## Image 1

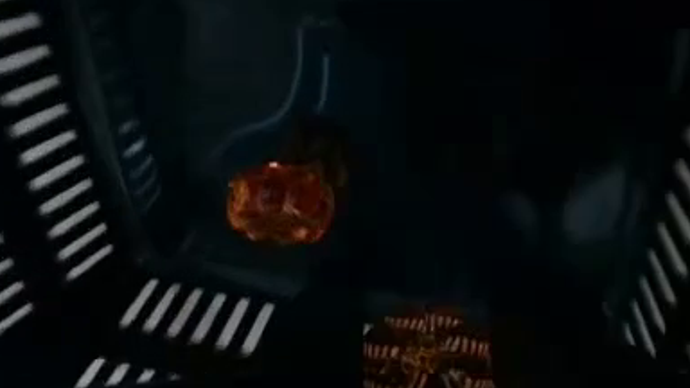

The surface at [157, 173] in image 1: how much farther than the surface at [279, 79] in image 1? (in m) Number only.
0.026

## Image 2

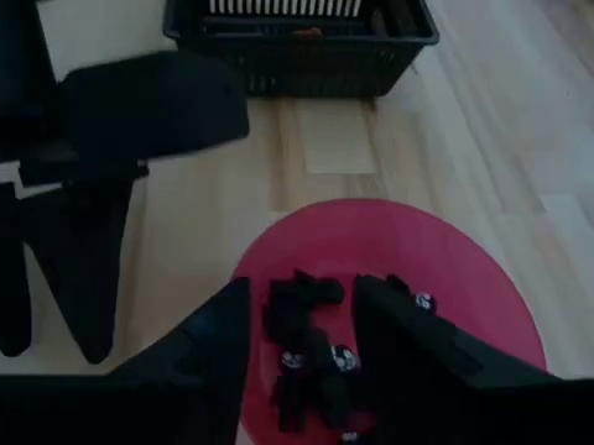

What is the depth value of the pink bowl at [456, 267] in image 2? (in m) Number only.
0.183

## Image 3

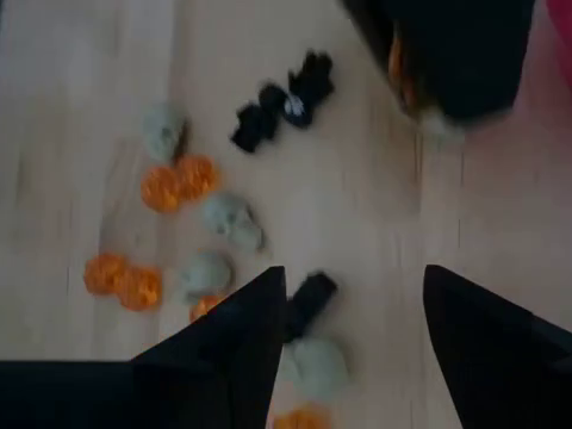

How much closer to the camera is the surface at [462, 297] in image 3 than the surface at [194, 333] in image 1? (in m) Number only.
0.076

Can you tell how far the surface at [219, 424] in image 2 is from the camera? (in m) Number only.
0.069

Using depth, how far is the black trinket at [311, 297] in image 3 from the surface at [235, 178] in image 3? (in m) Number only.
0.076

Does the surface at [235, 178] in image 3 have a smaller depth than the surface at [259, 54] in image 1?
no

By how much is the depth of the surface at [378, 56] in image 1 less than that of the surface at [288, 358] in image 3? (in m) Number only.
0.035

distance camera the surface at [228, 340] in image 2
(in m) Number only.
0.072

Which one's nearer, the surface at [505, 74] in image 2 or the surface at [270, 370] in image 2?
surface at [270, 370] in image 2

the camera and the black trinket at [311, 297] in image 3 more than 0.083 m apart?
yes

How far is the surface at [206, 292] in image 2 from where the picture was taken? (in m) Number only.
0.198

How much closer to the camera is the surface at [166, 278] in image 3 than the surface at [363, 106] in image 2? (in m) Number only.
0.070

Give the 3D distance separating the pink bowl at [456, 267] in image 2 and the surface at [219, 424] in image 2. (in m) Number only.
0.141

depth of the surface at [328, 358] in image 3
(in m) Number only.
0.146

